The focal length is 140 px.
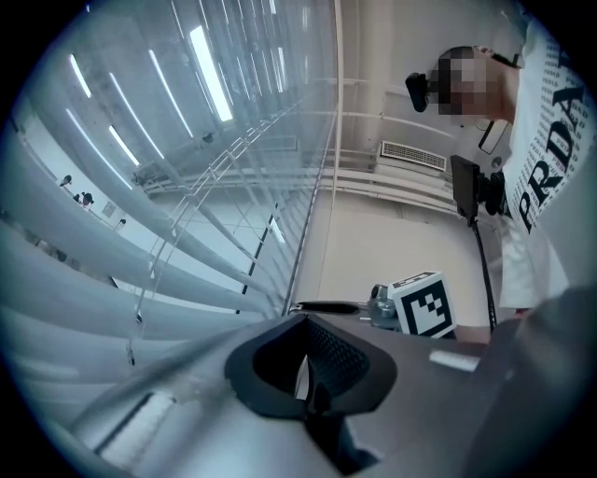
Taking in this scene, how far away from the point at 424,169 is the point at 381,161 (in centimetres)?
64.1

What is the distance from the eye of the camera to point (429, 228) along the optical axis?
5.871ft

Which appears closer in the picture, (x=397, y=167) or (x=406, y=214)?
(x=397, y=167)

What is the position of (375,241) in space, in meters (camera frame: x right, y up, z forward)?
(0.968, -0.018, 1.686)

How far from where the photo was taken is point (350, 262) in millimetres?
1551

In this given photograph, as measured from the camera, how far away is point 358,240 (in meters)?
1.696

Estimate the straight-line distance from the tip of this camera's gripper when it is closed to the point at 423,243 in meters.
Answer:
2.354

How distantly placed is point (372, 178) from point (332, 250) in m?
1.012

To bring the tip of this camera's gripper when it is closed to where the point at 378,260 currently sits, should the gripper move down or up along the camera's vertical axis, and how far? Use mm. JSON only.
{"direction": "down", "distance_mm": 199}

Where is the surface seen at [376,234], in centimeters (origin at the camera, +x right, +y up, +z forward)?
(101.1, 6.8, 173.6)

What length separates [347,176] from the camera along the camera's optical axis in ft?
5.160

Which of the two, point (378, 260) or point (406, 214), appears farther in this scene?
point (406, 214)

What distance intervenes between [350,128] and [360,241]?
1577mm

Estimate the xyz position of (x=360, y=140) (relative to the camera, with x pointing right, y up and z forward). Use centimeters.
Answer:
(87.1, 144.0, 169.6)

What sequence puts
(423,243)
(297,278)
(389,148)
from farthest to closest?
(423,243) > (389,148) > (297,278)

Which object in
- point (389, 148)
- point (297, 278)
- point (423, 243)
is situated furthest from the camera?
point (423, 243)

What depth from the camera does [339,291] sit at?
1.394 metres

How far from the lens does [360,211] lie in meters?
1.941

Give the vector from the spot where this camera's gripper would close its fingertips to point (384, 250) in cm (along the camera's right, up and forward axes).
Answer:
(105.8, -8.2, 150.9)

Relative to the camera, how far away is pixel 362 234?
1.738 meters

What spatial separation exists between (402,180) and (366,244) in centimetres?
95.9

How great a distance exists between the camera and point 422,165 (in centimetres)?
134.5

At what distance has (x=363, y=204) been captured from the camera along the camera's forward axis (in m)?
2.010

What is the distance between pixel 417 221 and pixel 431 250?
516 mm

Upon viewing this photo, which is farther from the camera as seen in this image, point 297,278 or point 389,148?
point 389,148

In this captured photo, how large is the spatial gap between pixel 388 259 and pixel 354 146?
167.5cm
